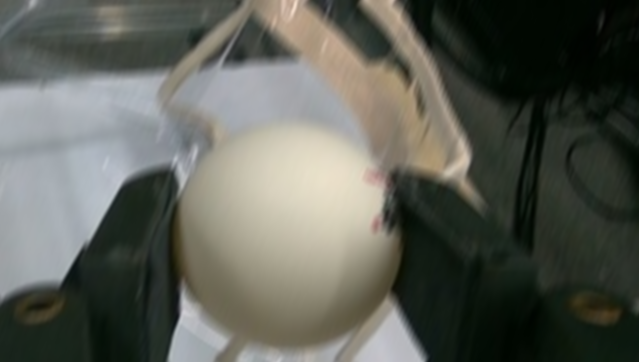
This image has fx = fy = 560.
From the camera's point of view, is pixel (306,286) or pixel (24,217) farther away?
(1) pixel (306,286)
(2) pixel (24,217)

(2)

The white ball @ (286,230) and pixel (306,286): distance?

0.009 m

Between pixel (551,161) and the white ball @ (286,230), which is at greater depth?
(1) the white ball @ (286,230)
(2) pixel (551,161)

(2)

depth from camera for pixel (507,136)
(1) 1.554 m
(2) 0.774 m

(1)

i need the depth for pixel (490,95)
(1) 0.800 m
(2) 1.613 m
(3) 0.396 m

(2)

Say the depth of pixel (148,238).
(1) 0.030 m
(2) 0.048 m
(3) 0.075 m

(3)

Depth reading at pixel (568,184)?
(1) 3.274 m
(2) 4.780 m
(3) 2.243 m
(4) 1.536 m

(4)

